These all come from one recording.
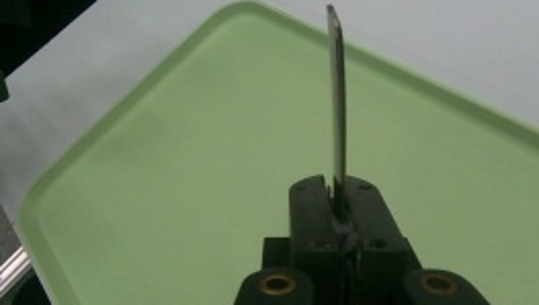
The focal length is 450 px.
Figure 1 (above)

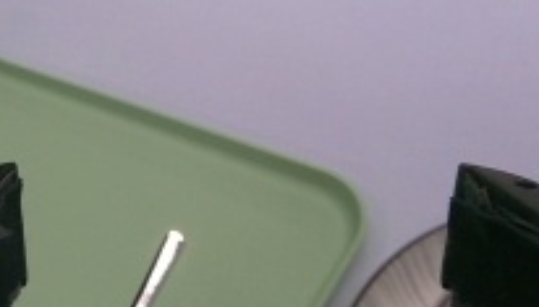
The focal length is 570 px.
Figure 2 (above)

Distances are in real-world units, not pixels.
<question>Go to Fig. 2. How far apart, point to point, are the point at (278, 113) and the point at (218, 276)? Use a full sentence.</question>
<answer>Taking depth into account, the point at (278, 113) and the point at (218, 276) are 12.1 centimeters apart.</answer>
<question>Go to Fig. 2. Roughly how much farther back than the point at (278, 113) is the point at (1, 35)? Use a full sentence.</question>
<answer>Relative to the camera, the point at (1, 35) is deeper than the point at (278, 113) by 11.0 centimeters.</answer>
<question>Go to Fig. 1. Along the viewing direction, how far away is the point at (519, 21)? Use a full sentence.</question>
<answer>The camera sees the point at (519, 21) at a depth of 28.7 centimeters.</answer>
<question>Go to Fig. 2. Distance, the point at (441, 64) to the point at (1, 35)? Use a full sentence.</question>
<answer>The distance of the point at (441, 64) from the point at (1, 35) is about 35.2 centimeters.</answer>
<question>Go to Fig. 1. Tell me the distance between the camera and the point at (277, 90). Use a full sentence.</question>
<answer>In camera coordinates, the point at (277, 90) has a depth of 33.6 centimeters.</answer>
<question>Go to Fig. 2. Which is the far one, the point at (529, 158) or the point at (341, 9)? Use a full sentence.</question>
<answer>Depth comparison of the point at (529, 158) and the point at (341, 9): the farther is the point at (341, 9).</answer>
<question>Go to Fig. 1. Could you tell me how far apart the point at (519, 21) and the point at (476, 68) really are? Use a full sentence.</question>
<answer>As the crow flies, the point at (519, 21) to the point at (476, 68) is 4.5 centimeters.</answer>
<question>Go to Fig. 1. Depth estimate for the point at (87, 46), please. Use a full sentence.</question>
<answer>Relative to the camera, the point at (87, 46) sits at a depth of 48.5 centimeters.</answer>
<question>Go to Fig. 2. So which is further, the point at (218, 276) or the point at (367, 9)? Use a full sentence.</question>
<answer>Of the point at (218, 276) and the point at (367, 9), the one sitting further away is the point at (367, 9).</answer>
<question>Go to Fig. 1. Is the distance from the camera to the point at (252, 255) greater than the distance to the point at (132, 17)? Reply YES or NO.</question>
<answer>NO</answer>
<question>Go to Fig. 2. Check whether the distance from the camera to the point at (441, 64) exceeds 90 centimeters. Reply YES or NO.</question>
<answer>NO</answer>
